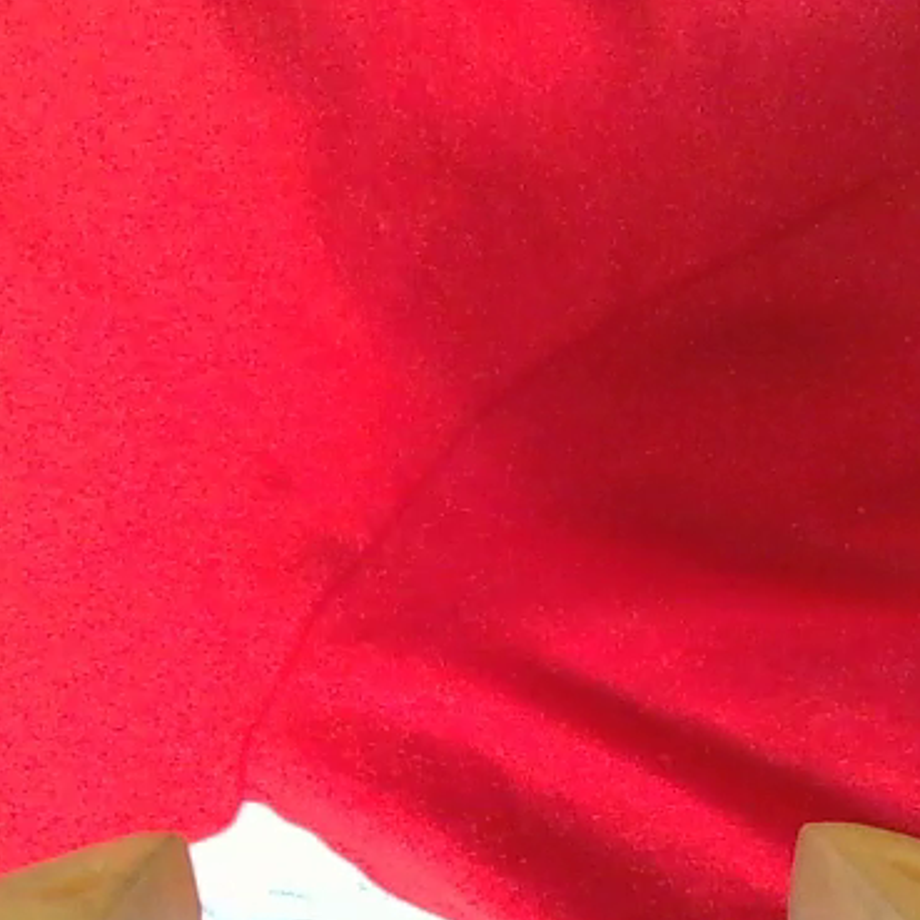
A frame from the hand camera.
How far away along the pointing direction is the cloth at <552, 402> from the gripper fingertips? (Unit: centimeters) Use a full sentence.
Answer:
Looking down the gripper's axis, the fingertips are behind the cloth at <552, 402> by 8.4 cm.
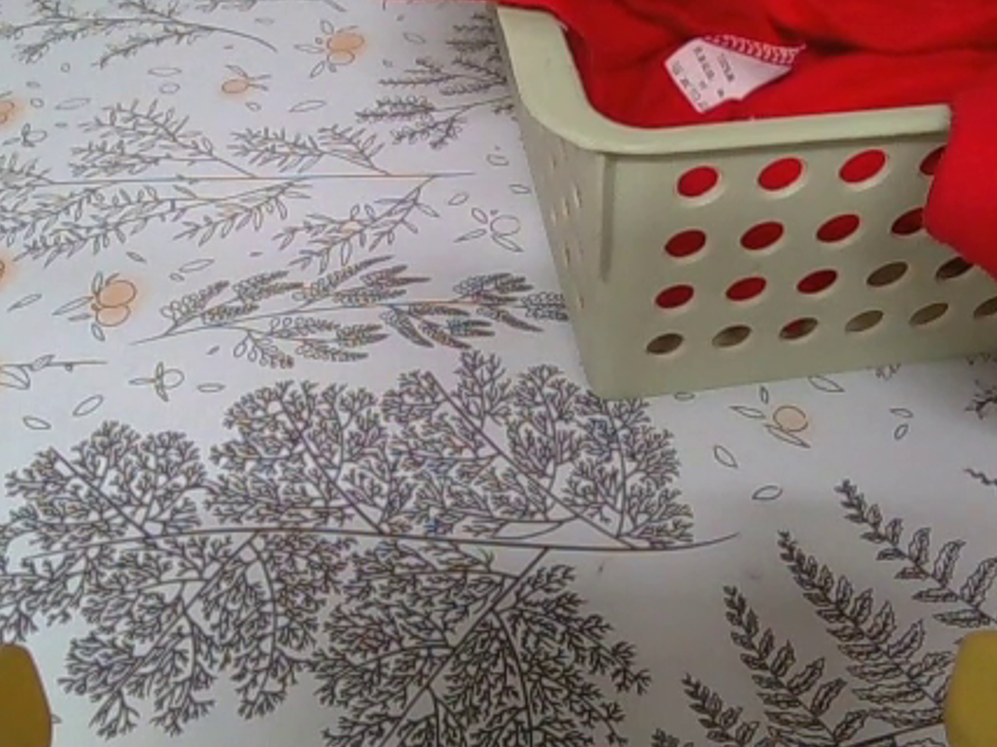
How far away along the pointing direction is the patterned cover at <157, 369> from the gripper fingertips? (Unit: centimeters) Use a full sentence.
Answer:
Looking down the gripper's axis, the fingertips are behind the patterned cover at <157, 369> by 13.2 cm.
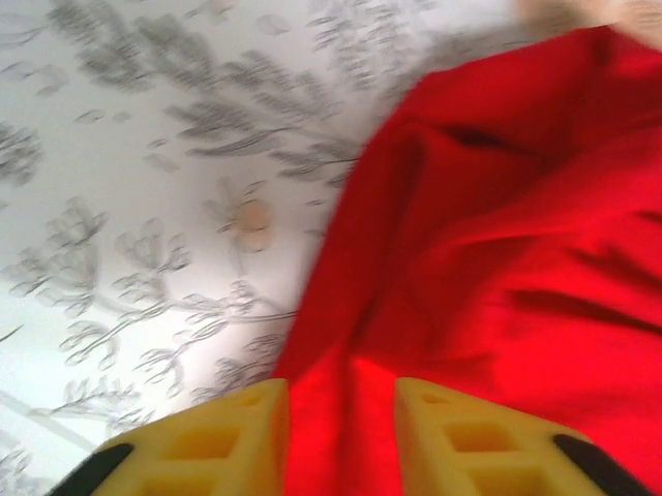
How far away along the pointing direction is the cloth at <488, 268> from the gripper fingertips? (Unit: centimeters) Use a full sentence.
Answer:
Looking down the gripper's axis, the fingertips are behind the cloth at <488, 268> by 4.0 cm.
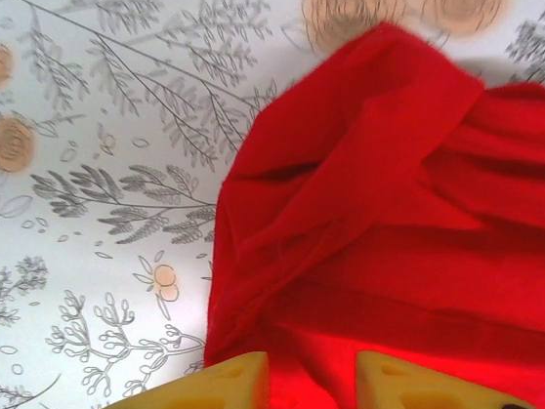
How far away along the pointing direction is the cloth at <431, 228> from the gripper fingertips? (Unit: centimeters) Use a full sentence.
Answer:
Looking down the gripper's axis, the fingertips are behind the cloth at <431, 228> by 5.9 cm.
